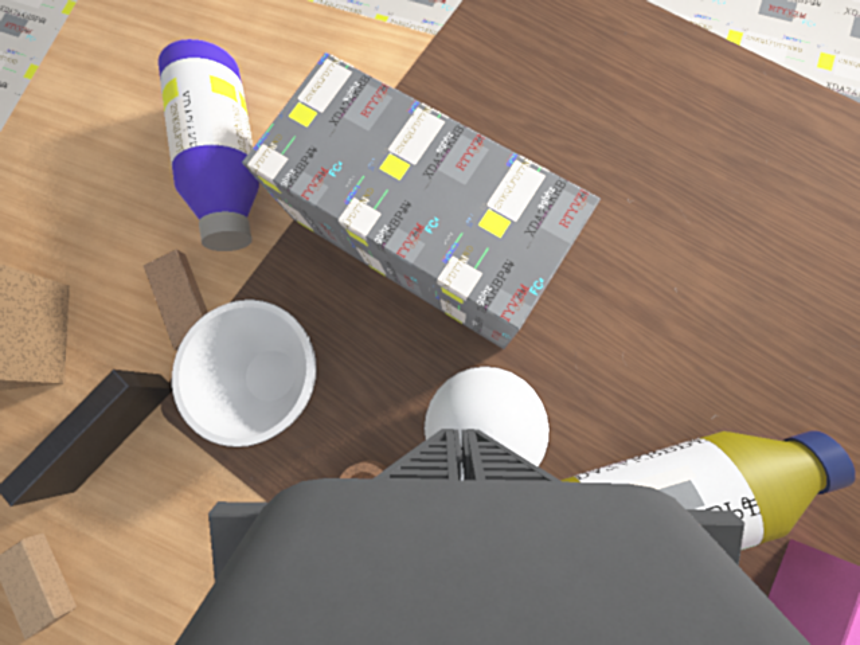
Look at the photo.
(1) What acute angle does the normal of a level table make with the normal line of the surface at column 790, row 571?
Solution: about 90°
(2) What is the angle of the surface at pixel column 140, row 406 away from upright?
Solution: about 0°
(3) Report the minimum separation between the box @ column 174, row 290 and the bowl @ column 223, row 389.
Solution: about 18 mm
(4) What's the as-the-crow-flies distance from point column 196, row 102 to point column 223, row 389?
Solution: about 180 mm
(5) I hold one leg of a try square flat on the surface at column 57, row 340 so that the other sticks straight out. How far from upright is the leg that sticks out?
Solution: about 90°
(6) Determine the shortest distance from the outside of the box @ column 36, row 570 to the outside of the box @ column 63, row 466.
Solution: about 31 mm
